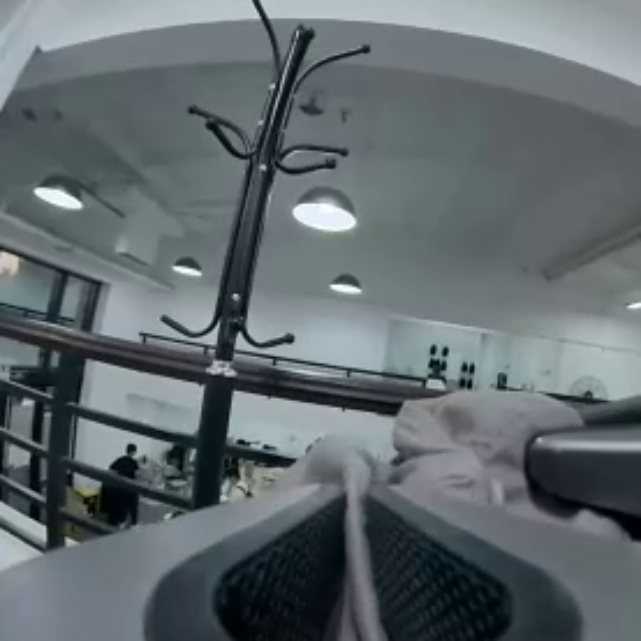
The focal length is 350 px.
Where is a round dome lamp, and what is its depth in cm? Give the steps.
Location: (325, 209)
Opposite edges: (292, 210), (352, 210)
Apparent span = 352 - 292 = 60 px
True span ≈ 47.2 cm
Distance from the camera = focal length · true span / apparent span = 350 · 47.2 / 60 = 275.3 cm
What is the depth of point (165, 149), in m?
3.60
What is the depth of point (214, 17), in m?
1.00
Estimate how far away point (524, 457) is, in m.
0.14
